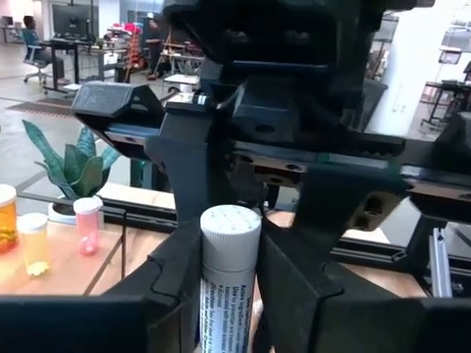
**Question:** Hit the white-capped labelled vial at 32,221 from its right side, as seen in the image: would it move toward the picture's middle?
**Answer:** No.

**Question:** Numbering them 1 and 2 from the left in this photo, which gets number 1, the white cap at 229,222 or the white-capped labelled vial?
**Answer:** The white-capped labelled vial.

